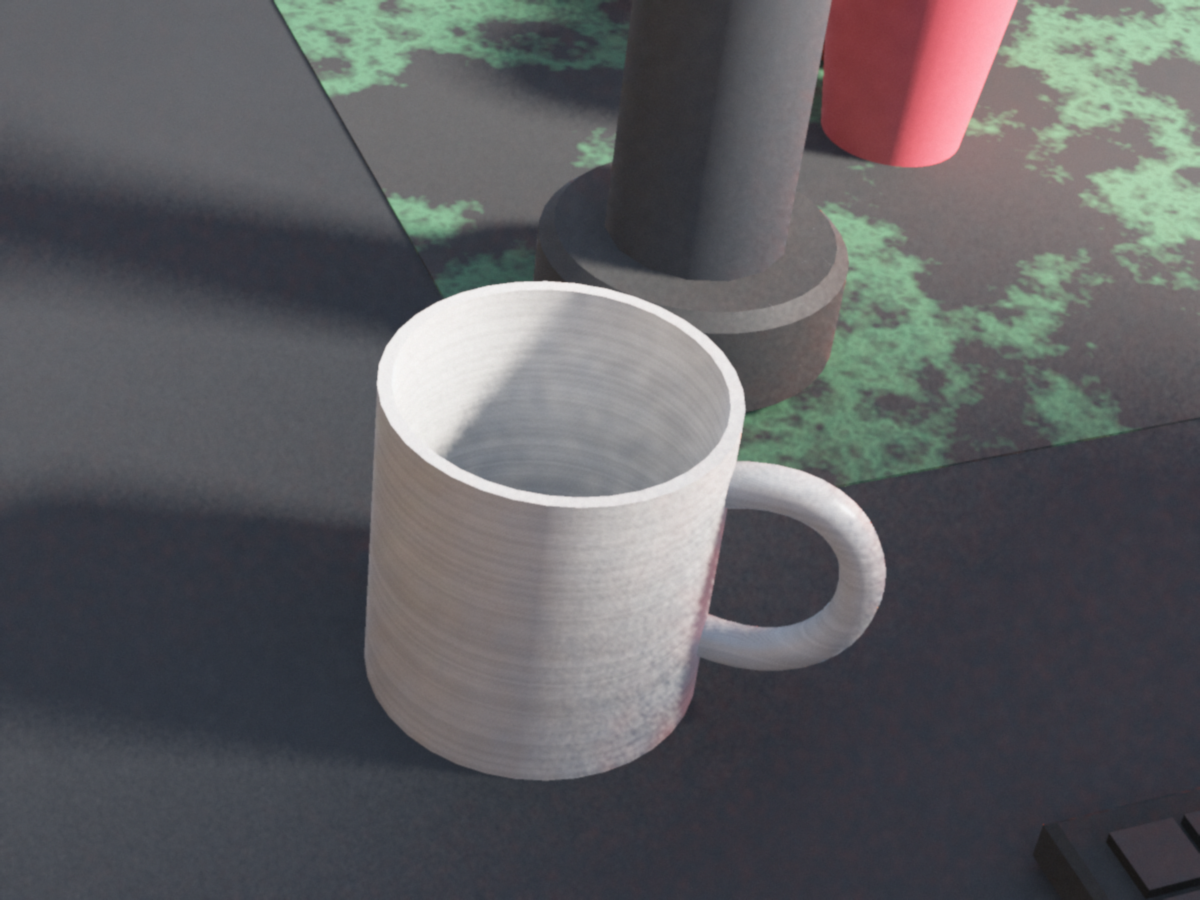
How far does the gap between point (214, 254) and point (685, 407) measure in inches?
7.58

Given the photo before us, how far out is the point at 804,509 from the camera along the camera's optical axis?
45.2cm

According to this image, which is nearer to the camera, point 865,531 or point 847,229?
point 865,531

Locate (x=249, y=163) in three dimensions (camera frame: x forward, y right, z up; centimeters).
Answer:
(65.8, -10.7, 8.8)

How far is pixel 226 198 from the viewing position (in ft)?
2.105

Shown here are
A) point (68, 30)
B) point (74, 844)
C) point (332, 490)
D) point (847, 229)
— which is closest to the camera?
point (74, 844)

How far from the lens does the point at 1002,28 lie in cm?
67.2

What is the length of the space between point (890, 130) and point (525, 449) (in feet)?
0.755

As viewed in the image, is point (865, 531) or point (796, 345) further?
point (796, 345)

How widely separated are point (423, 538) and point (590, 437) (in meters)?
0.075

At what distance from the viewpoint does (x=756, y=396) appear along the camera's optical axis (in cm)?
57.6

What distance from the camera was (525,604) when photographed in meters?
0.441

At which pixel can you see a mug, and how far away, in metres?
(571, 584), 0.438 metres

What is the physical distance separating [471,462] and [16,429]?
0.126m

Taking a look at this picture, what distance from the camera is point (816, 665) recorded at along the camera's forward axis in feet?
1.679

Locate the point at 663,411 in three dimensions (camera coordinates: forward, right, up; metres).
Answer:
(0.491, 0.015, 0.009)

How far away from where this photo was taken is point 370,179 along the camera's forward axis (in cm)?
65.8

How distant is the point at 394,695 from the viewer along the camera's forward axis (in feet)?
1.571
